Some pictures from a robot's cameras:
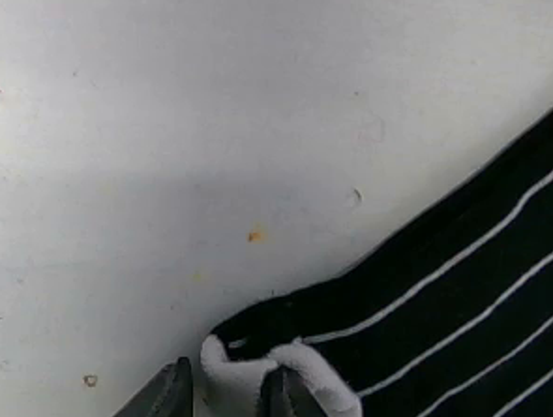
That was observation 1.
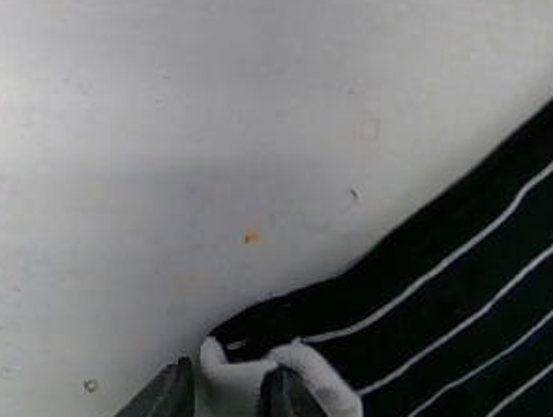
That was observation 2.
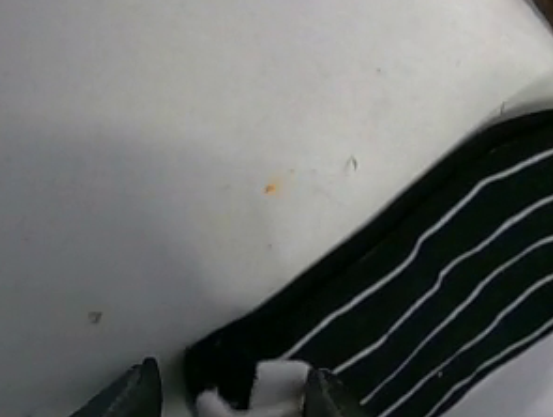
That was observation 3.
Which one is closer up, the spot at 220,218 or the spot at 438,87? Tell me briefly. The spot at 220,218.
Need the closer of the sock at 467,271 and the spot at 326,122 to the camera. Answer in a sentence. The spot at 326,122 is the nearer one.
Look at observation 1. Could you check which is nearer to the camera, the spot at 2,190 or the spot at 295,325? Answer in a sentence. The spot at 2,190 is closer to the camera.
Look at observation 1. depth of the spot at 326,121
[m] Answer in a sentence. The camera is 0.140 m from the spot at 326,121.
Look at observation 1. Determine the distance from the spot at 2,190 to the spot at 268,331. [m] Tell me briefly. Somewhere around 0.057 m.
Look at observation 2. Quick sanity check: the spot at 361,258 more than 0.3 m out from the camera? no
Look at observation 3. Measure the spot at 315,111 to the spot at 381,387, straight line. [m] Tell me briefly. Estimated: 0.080 m.
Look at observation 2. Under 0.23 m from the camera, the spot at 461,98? yes
